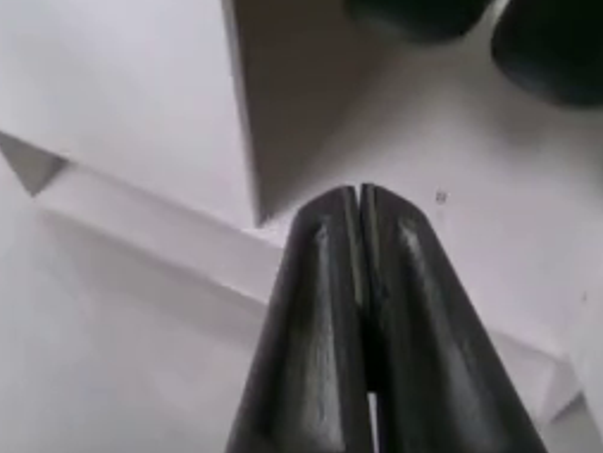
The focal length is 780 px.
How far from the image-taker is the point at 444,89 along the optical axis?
2.119ft

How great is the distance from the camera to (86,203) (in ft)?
2.50

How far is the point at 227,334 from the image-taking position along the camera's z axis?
2.292 ft

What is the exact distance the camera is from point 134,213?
0.75 m
